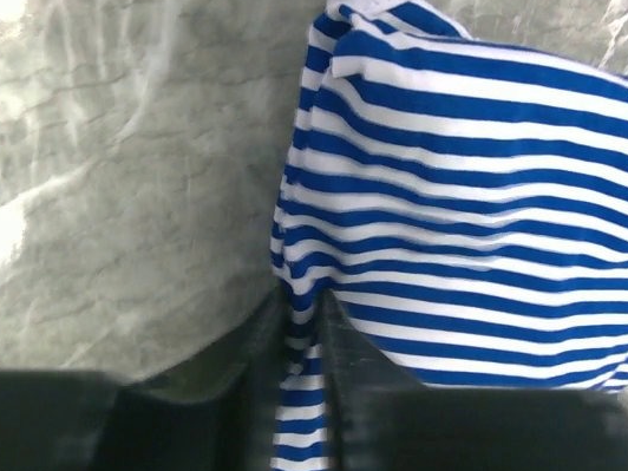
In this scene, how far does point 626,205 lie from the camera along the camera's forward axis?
157 millimetres

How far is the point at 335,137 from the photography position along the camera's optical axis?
0.121 metres

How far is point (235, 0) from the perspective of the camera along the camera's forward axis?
0.115m

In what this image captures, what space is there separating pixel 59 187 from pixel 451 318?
0.126 m

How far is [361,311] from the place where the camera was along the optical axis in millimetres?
150

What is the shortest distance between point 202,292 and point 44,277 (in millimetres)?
43

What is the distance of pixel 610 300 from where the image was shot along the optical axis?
17.8 centimetres

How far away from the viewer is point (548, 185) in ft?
0.472

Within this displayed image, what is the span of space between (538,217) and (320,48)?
0.089 m

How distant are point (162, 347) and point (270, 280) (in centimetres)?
4.0

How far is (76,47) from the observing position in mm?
106

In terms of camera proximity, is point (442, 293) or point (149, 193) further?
point (442, 293)

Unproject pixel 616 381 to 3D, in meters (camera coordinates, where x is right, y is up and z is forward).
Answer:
(0.138, -0.067, 0.205)

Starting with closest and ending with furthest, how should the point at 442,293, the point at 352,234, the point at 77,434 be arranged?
the point at 77,434, the point at 352,234, the point at 442,293

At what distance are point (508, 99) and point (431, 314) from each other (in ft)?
0.237

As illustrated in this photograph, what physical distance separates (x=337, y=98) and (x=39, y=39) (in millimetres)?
69

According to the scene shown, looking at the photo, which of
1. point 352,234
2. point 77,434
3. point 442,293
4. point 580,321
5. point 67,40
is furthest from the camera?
point 580,321

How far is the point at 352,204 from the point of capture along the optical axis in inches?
5.07

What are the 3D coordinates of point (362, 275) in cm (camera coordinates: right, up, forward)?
(1.5, -1.3, 14.4)

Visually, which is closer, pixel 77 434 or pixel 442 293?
pixel 77 434

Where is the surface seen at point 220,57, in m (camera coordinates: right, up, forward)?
(-0.024, 0.045, 0.118)

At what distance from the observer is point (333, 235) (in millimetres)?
133

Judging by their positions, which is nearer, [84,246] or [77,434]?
[77,434]
